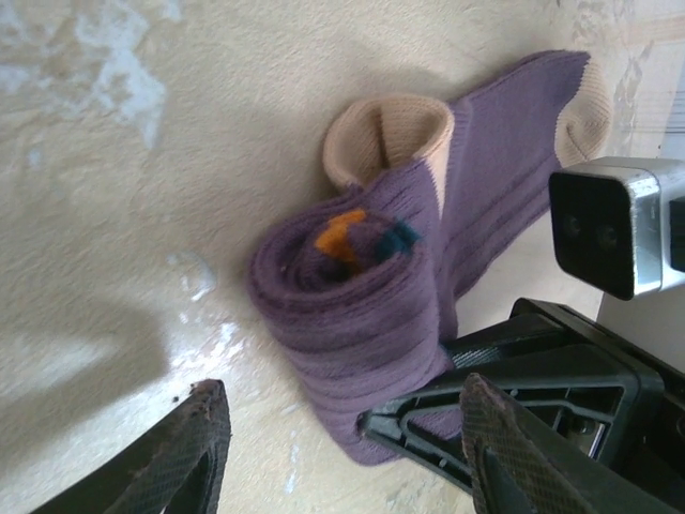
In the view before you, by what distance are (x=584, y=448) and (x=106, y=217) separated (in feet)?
0.503

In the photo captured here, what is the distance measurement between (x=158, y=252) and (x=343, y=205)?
48mm

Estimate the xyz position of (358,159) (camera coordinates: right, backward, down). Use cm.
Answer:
(0.6, -12.7, -2.9)

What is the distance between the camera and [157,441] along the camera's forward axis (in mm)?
68

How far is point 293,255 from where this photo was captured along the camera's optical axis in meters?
0.112

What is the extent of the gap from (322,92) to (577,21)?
0.645 feet

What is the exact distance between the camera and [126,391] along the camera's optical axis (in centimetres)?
9.7

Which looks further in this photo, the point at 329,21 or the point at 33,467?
the point at 329,21

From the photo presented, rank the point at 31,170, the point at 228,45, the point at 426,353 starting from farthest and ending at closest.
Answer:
the point at 426,353 → the point at 228,45 → the point at 31,170

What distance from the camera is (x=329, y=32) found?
0.115 metres

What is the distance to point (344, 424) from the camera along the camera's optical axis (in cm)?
12.9

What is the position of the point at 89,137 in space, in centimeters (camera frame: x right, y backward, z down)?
(-4.9, -8.1, -2.3)

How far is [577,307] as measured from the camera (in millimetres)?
364

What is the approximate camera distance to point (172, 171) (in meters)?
0.093

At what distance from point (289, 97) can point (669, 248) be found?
0.407 ft

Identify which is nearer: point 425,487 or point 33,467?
point 33,467

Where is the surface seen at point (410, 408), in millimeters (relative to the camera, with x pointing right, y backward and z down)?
(23, -133, 49)

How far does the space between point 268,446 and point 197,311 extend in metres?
0.056

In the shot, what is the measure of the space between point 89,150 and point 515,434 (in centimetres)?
9.4

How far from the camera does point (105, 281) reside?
8.8cm

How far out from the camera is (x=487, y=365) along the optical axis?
13.7 cm

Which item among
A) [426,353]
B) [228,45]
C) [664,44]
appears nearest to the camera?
[228,45]

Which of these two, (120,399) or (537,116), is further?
(537,116)
